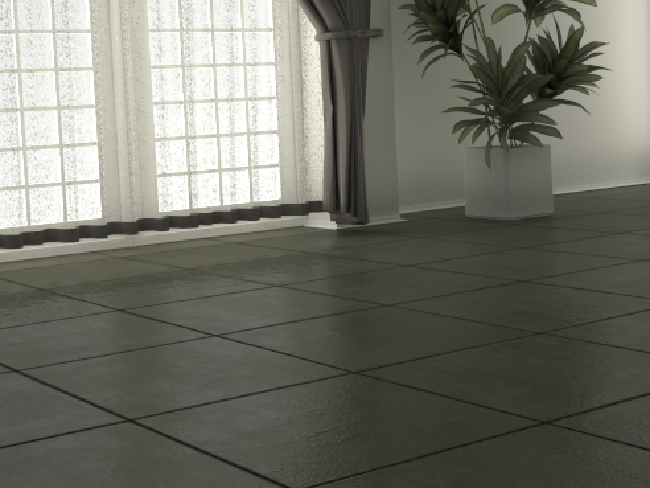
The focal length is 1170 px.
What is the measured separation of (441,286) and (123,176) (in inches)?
66.6

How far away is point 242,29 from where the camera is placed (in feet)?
17.4

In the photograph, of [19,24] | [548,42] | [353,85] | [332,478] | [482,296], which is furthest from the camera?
[548,42]

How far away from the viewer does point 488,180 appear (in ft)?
19.3

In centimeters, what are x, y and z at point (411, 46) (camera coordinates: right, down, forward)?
(47, -108, 637)

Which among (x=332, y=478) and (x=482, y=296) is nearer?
(x=332, y=478)

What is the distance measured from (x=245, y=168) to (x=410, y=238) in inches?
32.2

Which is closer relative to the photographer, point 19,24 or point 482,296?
point 482,296

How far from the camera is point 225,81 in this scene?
5.21 meters

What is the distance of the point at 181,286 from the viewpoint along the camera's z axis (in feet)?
13.6

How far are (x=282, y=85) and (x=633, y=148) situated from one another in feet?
9.77

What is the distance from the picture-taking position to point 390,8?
5.88 metres

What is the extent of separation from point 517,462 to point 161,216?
3.23 metres

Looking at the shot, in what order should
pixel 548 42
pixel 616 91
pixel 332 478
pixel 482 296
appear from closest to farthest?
pixel 332 478 < pixel 482 296 < pixel 548 42 < pixel 616 91

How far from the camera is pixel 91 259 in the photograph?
4.97 m

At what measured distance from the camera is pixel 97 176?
4859mm

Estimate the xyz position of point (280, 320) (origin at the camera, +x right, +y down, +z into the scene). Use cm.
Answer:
(-13, 22, 341)

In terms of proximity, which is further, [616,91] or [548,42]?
[616,91]

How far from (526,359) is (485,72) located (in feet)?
10.5

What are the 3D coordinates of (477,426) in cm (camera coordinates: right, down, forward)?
(29, 35, 226)

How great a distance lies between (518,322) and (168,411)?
1.19 m

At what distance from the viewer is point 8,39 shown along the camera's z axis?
180 inches

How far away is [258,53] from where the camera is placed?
540 centimetres
